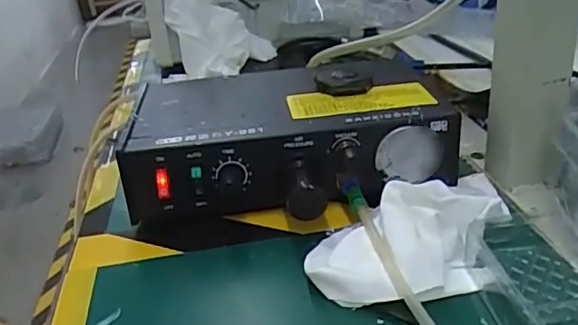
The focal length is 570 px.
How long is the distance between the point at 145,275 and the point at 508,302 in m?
0.220

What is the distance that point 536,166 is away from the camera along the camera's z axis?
40.1 centimetres

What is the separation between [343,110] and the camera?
425 millimetres

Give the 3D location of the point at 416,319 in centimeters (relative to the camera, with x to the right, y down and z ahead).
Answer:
(6.7, 8.2, 30.0)

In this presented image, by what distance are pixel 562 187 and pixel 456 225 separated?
8.3 cm

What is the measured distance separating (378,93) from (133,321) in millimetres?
249

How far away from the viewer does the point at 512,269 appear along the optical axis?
0.332 m

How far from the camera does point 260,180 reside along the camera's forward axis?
40.0 cm

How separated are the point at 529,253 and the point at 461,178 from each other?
0.342 ft

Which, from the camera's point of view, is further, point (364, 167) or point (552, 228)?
point (364, 167)

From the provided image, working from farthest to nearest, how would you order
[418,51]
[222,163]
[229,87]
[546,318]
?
[418,51], [229,87], [222,163], [546,318]

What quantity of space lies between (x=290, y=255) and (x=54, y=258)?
1.630 metres

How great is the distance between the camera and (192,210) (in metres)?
0.405

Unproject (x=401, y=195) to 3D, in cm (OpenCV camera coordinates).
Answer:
(6.9, 2.0, 35.1)

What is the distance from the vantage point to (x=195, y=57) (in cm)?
65.7

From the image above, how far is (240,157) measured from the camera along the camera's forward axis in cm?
38.9

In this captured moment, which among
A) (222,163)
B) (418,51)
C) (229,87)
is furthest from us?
(418,51)

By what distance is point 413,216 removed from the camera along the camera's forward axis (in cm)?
34.0

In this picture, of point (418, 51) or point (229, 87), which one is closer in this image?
point (229, 87)

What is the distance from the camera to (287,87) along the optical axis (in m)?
0.481

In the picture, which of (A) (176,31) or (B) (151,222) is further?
(A) (176,31)

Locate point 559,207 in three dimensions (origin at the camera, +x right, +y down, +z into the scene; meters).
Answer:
(0.178, 0.030, 0.376)

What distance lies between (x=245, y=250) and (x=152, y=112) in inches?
5.76
